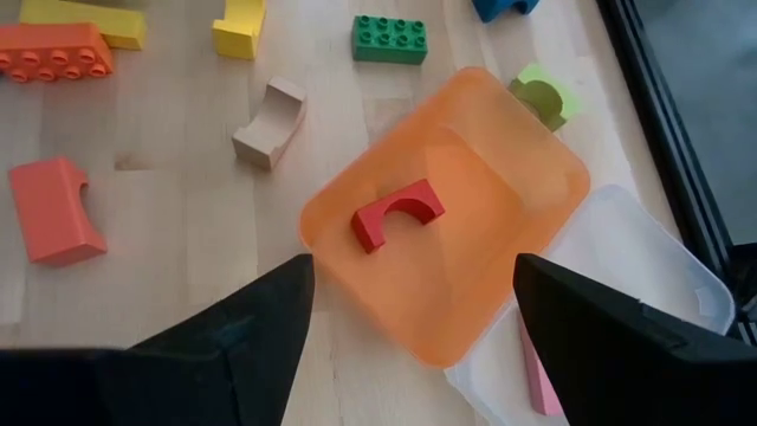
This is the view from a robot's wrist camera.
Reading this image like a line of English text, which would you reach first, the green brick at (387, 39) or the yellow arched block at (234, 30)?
The yellow arched block

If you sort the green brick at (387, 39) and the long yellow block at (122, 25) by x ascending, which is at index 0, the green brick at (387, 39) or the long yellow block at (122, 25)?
The long yellow block

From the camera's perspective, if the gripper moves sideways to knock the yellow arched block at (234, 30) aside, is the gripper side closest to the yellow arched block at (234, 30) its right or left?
Left

